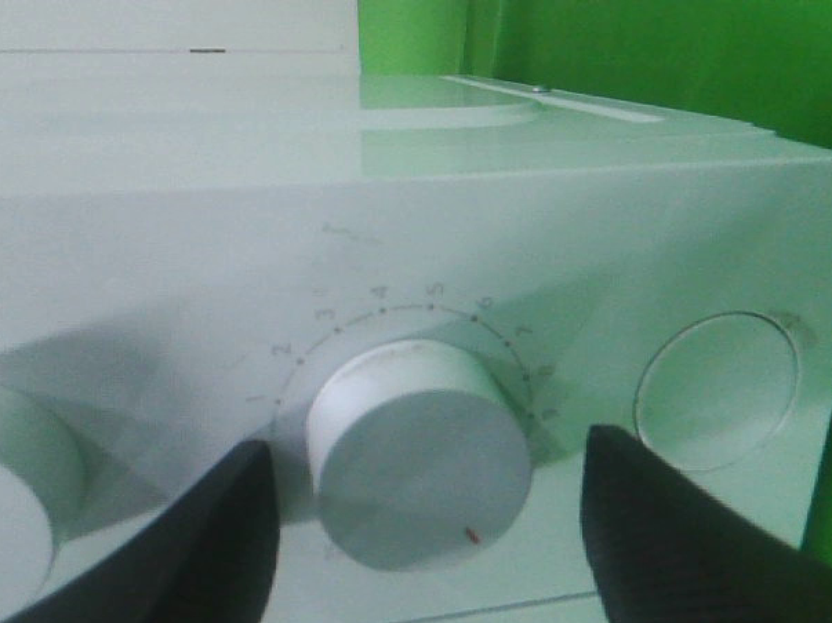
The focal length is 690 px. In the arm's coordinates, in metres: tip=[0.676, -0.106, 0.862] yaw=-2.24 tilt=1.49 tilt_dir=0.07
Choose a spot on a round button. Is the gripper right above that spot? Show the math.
Round button: pixel (719, 390)
Where the gripper would land: (412, 484)
Offset right in the image ~ 0.003 m
Offset up in the image ~ 0.019 m
Image right, in the arm's axes = (cos(yaw), sin(yaw)) = (cos(-2.24), sin(-2.24)) = (-0.620, -0.784)
Image up, in the arm's axes = (-sin(yaw), cos(yaw)) = (0.784, -0.620)
Move = offset right * image right + offset up * image up = 0.003 * (-0.620, -0.784) + 0.019 * (0.784, -0.620) = (0.013, -0.014) m
New position = tip + move = (0.676, -0.106) + (0.013, -0.014) = (0.689, -0.120) m
Length of the move = sqrt(0.013**2 + (-0.014)**2) = 0.019 m
Lined up (within 0.02 m)? 0.019 < 0.02, so yes
